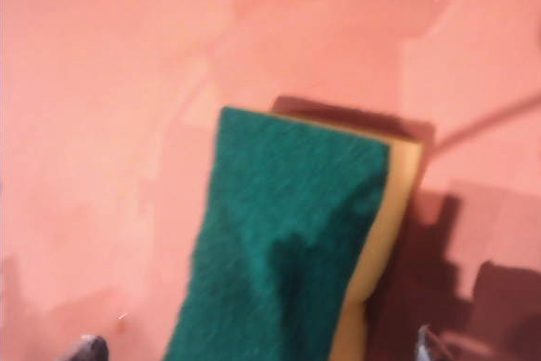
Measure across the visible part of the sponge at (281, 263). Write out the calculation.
True size ~ 6.8 cm
Edge pixels: (197, 244), (374, 285)
Size in pixels = sqrt((374 - 197)**2 + (285 - 244)**2) = 182 px
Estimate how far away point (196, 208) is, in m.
0.202
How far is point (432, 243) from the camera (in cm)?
14.0
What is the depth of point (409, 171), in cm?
14.2
